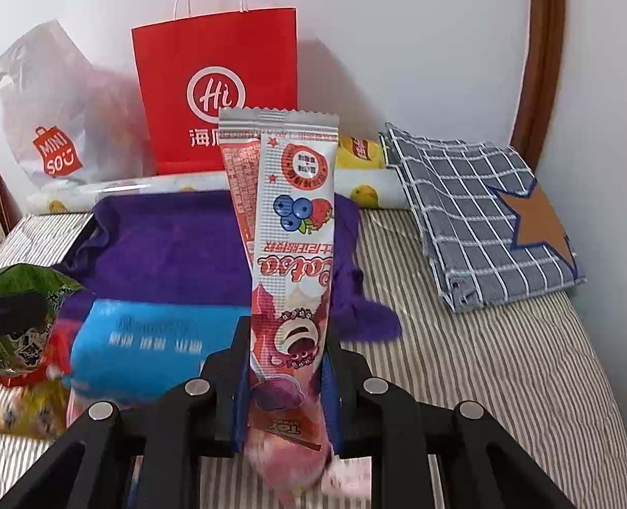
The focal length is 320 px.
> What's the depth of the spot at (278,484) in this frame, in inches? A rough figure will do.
6
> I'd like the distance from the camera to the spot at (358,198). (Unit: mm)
438
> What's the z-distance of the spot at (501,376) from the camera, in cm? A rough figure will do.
27
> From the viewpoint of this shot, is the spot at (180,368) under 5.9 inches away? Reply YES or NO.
NO.
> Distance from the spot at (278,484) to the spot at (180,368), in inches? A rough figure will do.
4
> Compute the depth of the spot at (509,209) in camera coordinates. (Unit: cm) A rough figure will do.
41
